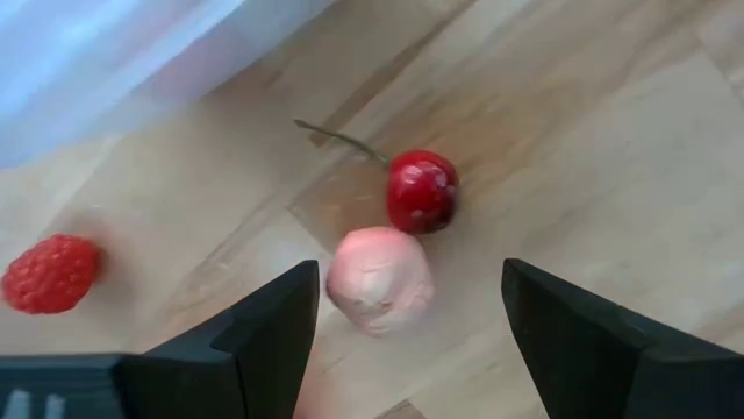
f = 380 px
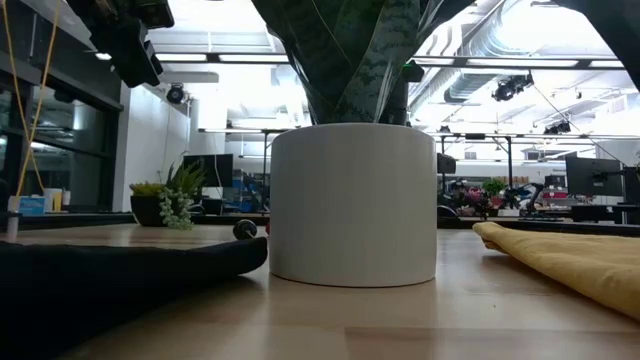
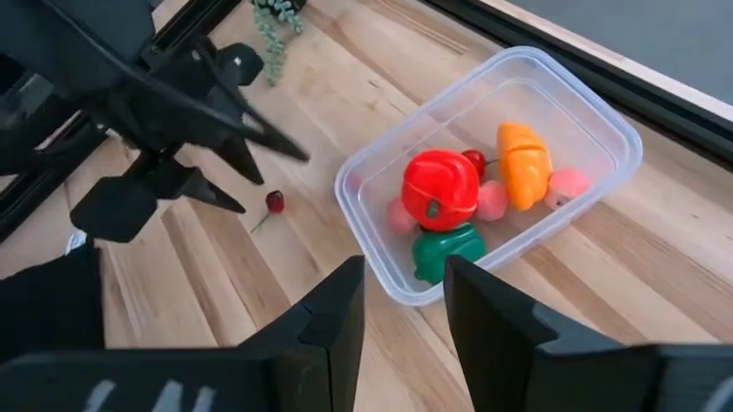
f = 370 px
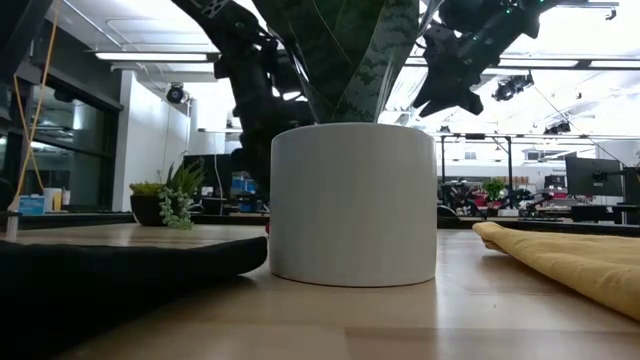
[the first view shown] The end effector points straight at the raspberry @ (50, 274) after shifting 5 inches to the left and 0 inches down.
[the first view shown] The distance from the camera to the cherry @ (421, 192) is 4 inches.
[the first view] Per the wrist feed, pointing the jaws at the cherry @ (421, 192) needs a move up.
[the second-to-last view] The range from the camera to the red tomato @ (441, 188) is 10 inches.
